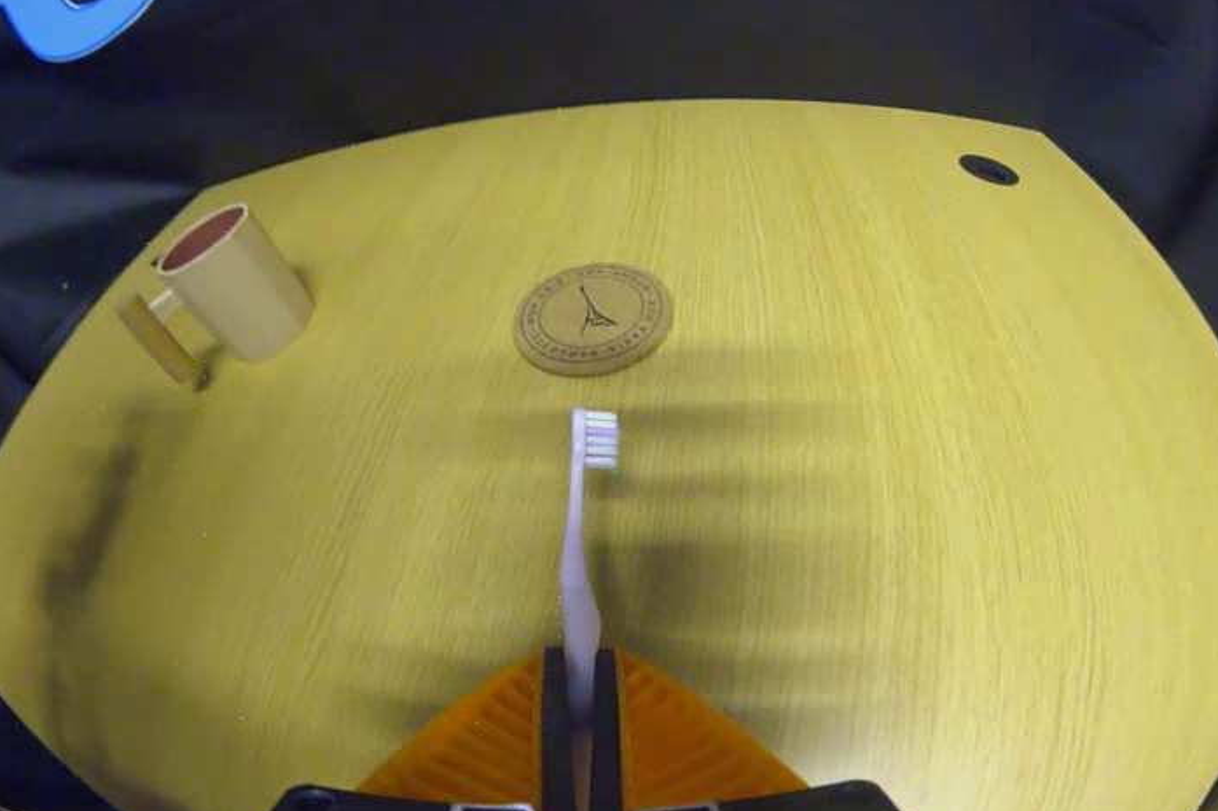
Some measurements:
**Question:** Set the gripper width for the coaster: how wide is it?
[A] 44.0 cm [B] 9.4 cm [C] 4.3 cm [D] 20.3 cm
**Answer:** B

**Question:** depth check: the cup vs the yellow wooden table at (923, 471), which is farther
[A] the cup [B] the yellow wooden table
**Answer:** A

**Question:** The cup at (235, 282) from the yellow wooden table, distance?
[A] 41.9 cm [B] 24.8 cm
**Answer:** A

**Question:** Is the white toothbrush farther from the camera than the coaster, or is it the other way around?
[A] the white toothbrush [B] the coaster
**Answer:** B

